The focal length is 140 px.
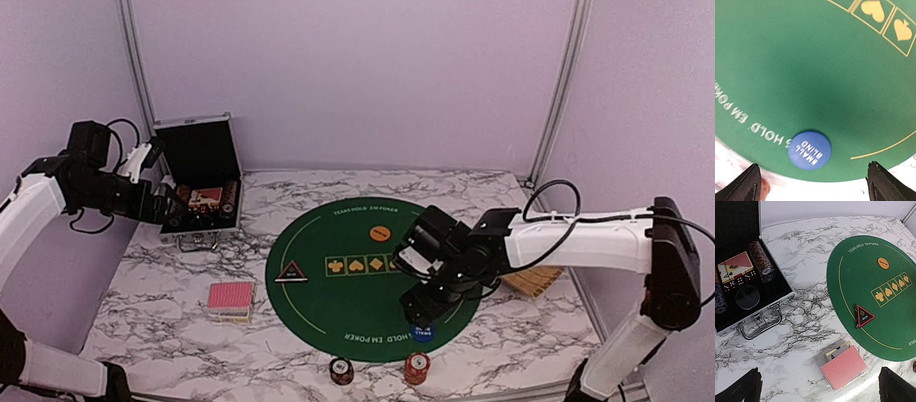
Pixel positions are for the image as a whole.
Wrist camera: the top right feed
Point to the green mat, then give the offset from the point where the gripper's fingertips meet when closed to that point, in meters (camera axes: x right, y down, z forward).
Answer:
(808,71), offset (-0.007, -0.081, 0.054)

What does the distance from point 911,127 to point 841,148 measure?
0.102 metres

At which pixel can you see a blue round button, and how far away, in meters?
(808, 150), 0.154 meters

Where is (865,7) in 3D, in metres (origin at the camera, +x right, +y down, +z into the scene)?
(0.060, -0.111, 0.141)

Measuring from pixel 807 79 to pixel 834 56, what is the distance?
37 mm

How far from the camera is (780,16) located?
0.455 feet

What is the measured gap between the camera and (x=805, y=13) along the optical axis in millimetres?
140

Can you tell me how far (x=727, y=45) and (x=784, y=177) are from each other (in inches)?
6.90

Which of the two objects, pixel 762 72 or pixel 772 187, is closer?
pixel 762 72

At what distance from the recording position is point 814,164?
0.156 metres

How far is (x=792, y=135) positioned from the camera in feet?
0.508

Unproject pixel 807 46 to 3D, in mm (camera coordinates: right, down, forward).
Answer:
(-8, -57, 145)

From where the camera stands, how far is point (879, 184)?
0.248 feet

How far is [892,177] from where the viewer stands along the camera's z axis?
6.9 cm

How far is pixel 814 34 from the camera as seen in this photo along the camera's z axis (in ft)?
0.470

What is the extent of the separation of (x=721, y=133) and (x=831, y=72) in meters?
0.151

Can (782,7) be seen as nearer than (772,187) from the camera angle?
Yes

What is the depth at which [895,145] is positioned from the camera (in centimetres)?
16.4
